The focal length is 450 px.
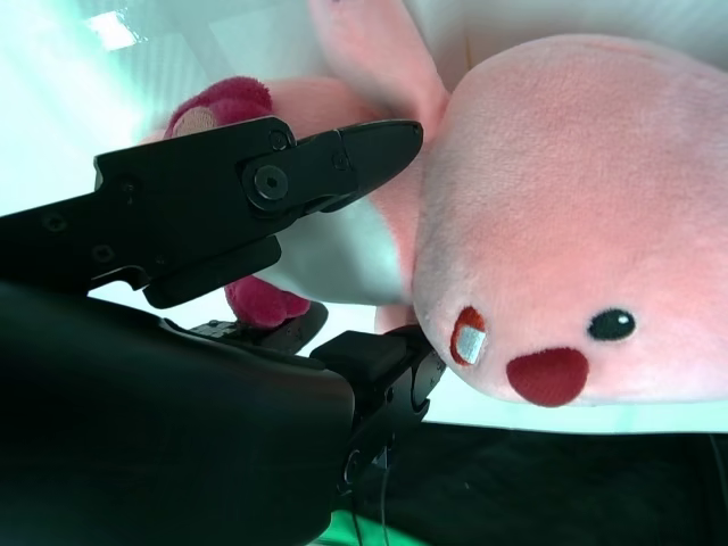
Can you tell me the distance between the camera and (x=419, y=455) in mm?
700

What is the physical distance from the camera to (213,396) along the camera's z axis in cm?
6.5

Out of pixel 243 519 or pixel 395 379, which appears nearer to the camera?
pixel 243 519

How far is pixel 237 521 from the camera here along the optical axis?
0.224 ft

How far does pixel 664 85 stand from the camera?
0.100 m

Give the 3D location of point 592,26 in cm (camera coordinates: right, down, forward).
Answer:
(6.7, -7.4, 13.2)

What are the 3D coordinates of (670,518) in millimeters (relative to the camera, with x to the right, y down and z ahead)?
(403, 322, 589)

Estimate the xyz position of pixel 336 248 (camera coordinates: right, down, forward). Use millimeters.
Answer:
(-9, -8, 129)

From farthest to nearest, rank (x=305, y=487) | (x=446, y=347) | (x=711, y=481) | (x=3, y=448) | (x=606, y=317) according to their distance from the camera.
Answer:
(x=711, y=481)
(x=446, y=347)
(x=606, y=317)
(x=305, y=487)
(x=3, y=448)

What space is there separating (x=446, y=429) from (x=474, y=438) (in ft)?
0.149

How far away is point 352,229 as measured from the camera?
124 mm

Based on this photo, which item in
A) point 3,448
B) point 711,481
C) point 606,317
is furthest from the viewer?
point 711,481

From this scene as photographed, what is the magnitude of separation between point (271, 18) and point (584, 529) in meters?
0.704

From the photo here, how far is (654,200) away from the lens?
99 mm

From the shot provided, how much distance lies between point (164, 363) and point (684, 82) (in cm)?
12.2

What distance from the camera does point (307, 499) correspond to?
8.0 centimetres

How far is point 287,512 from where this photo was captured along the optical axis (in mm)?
76

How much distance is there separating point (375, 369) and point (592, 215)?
63 millimetres

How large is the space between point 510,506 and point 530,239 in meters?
0.650

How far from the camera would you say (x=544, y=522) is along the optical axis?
616 mm

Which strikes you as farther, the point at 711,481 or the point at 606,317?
the point at 711,481

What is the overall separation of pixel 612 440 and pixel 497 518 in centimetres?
20.4

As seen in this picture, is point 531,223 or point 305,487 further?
point 531,223
